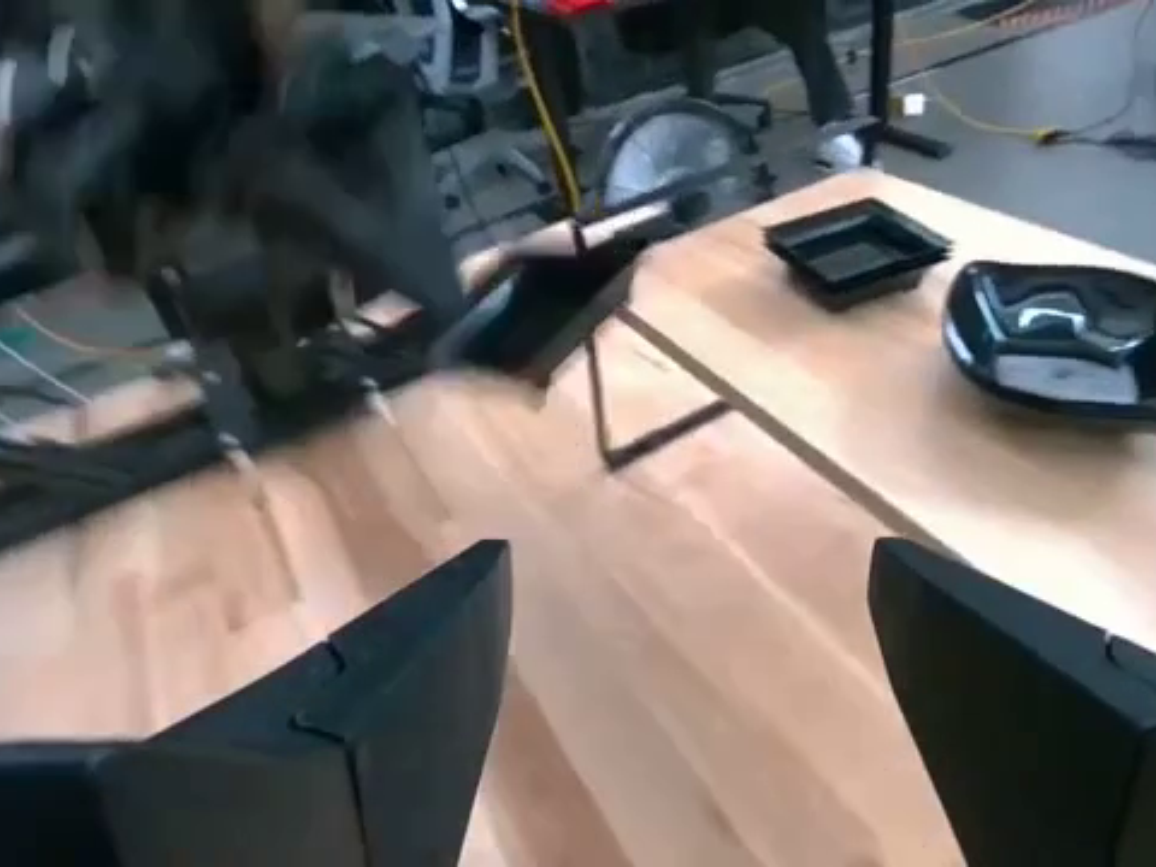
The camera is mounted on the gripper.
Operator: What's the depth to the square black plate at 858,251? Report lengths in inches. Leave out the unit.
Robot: 14.2
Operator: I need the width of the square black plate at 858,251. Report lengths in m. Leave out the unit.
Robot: 0.062
